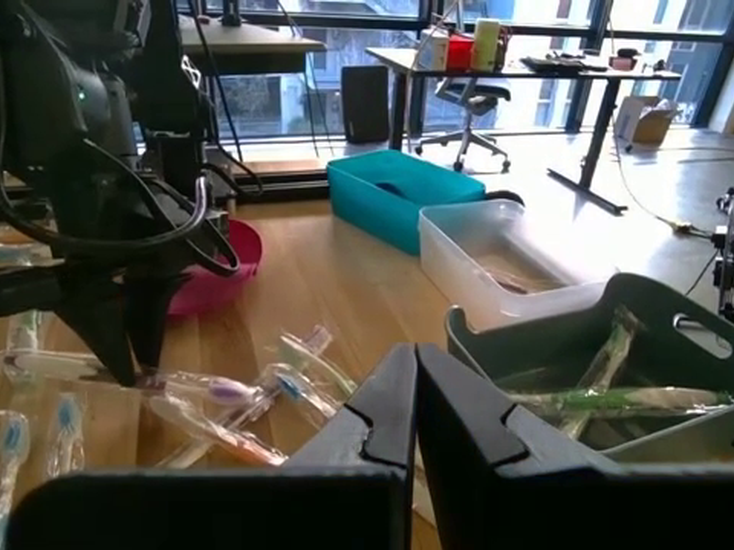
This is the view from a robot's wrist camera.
depth at pixel column 635, row 266: 7.7 feet
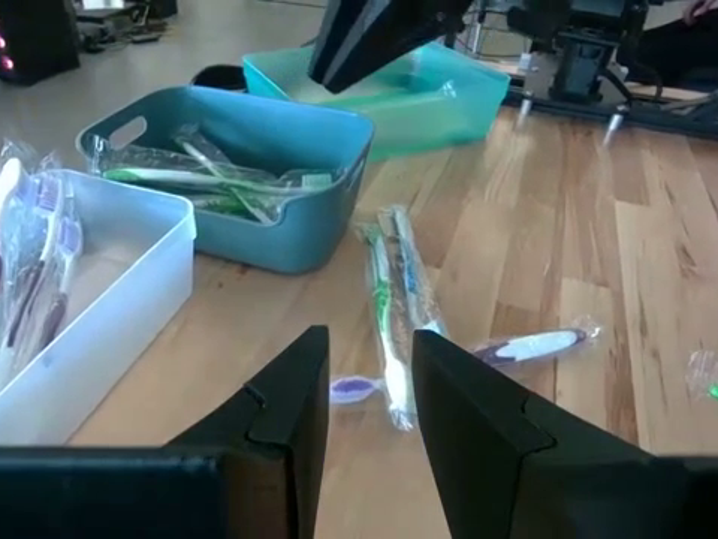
depth at pixel column 20, row 440: 0.7 feet
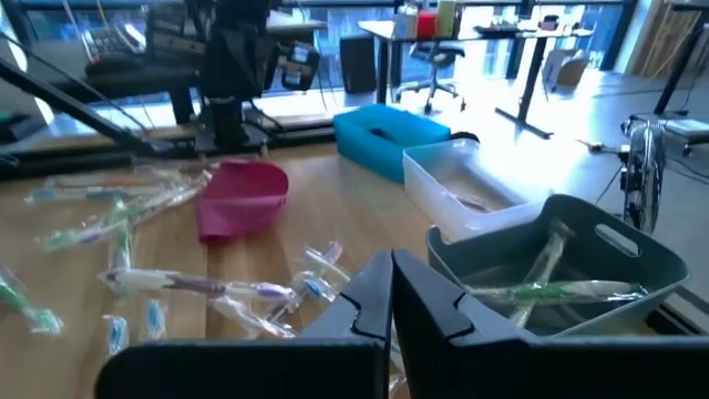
depth at pixel column 168, row 98: 3.5 feet
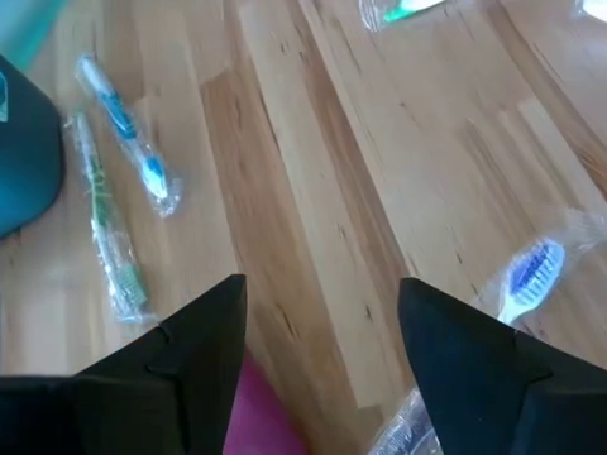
depth at pixel column 546, row 334: 0.6 feet
